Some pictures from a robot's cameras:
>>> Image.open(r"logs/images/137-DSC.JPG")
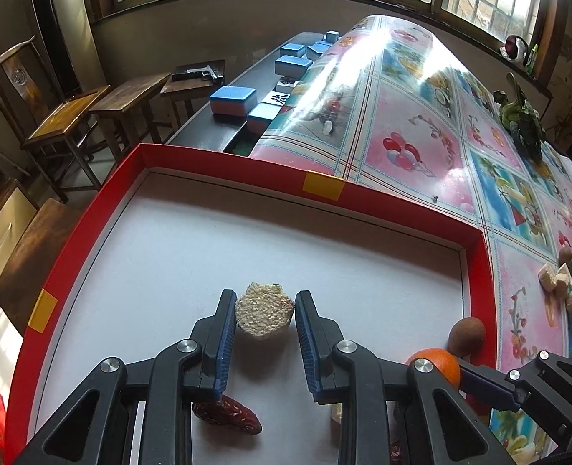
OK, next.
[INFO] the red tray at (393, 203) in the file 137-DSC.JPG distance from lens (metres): 0.15
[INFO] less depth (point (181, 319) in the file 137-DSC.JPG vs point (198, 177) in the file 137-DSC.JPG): point (181, 319) in the file 137-DSC.JPG
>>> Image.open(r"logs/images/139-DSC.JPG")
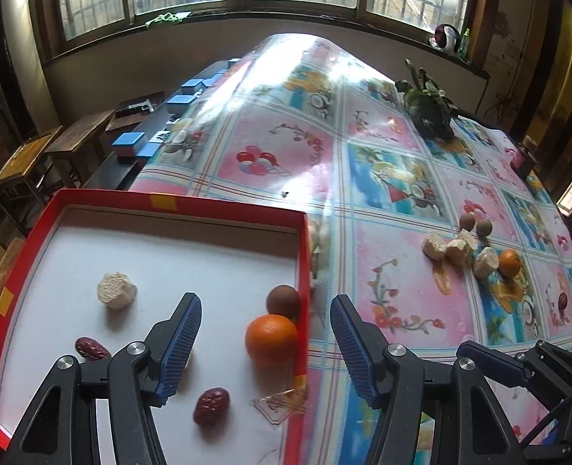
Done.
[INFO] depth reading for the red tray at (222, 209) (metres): 0.21
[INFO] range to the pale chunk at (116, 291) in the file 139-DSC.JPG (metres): 0.15
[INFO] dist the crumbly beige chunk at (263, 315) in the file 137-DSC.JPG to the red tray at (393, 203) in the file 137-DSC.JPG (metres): 0.11
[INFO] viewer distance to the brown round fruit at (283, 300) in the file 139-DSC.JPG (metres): 0.17
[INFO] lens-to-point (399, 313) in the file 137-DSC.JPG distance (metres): 0.14
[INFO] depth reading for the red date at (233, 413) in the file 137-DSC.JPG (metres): 0.09
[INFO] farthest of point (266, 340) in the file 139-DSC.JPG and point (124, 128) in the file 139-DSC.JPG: point (124, 128) in the file 139-DSC.JPG
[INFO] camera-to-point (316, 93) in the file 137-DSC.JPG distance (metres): 0.23
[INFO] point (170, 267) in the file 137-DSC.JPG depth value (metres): 0.14
